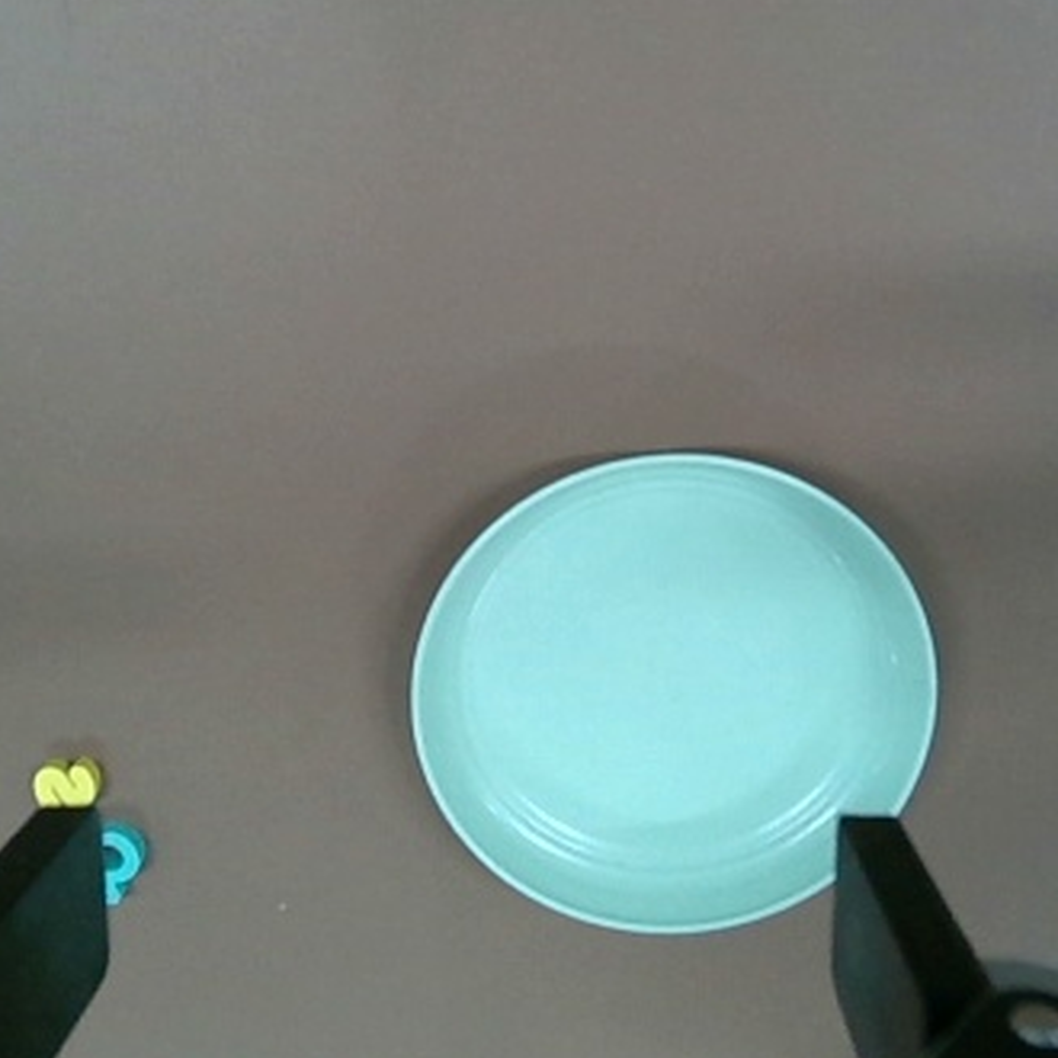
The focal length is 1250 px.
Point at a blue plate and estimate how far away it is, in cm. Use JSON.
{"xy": [671, 671], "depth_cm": 48.7}
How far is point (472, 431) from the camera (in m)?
0.471
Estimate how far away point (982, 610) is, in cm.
48.6
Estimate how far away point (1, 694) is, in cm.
49.6
